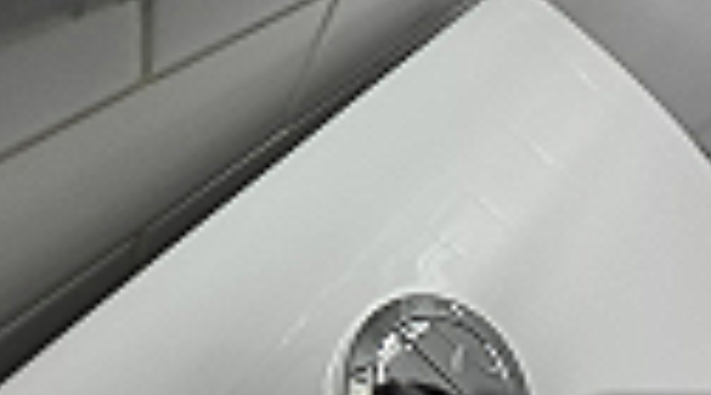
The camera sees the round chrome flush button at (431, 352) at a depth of 18 cm.
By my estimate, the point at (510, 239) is 23 cm from the camera.
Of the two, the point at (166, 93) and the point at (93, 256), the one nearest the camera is the point at (166, 93).
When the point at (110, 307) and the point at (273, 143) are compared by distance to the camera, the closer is the point at (110, 307).
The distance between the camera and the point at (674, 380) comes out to 22 cm.
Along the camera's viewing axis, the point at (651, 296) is 24 cm out.
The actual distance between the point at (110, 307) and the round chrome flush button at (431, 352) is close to 11 cm.
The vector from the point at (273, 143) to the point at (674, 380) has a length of 21 cm.
